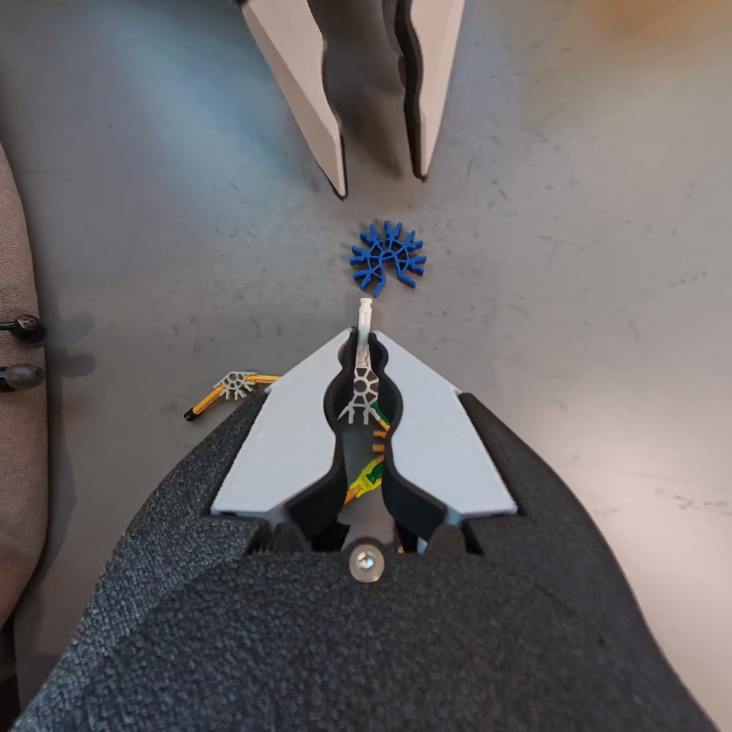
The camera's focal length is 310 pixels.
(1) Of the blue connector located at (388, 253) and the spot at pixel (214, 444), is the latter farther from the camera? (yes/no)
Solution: no
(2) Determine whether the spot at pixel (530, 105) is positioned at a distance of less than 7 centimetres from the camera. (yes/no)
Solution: no
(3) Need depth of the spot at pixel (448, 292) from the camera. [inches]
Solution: 6.2 inches
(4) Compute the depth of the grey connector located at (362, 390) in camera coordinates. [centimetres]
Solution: 15.7 centimetres
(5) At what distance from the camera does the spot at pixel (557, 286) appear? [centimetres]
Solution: 15.4 centimetres
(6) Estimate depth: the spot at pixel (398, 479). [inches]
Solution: 2.8 inches
